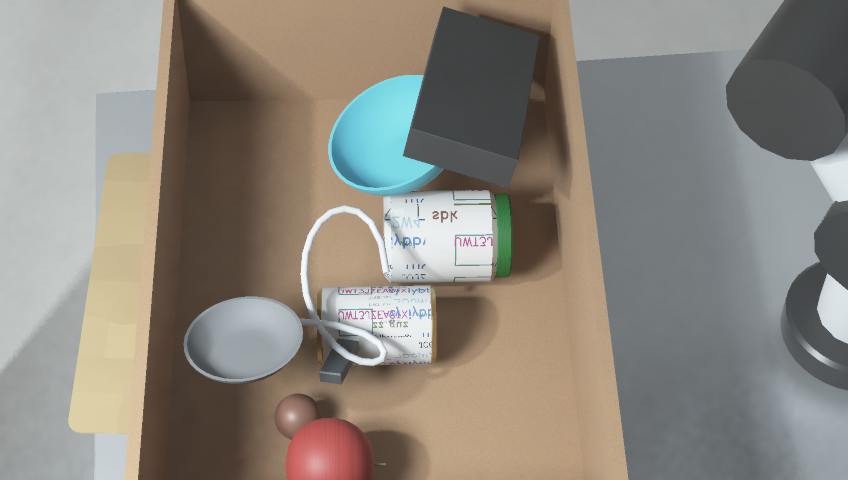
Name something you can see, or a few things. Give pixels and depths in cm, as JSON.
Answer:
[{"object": "bowl", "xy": [379, 140], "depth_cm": 172.3}]

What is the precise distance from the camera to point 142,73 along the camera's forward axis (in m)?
2.88

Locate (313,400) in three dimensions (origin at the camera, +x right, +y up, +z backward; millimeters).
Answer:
(-101, -146, -1582)

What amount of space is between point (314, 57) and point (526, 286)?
334mm

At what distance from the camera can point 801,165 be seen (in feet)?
5.97

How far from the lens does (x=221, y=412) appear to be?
1612 millimetres

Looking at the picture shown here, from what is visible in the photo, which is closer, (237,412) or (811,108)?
(811,108)

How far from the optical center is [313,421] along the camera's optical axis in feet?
5.01

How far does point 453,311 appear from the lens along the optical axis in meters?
1.69

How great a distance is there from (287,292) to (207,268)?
8.5 centimetres

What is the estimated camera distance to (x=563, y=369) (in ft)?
5.41

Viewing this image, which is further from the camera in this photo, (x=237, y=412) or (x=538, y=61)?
(x=538, y=61)

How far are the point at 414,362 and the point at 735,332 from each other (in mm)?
319

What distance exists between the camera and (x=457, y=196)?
1667 mm

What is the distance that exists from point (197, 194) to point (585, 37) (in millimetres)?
1314

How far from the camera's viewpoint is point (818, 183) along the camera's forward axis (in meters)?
1.80

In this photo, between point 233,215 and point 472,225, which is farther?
point 233,215

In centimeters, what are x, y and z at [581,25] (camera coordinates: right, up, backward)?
(26.9, 36.6, -296.8)
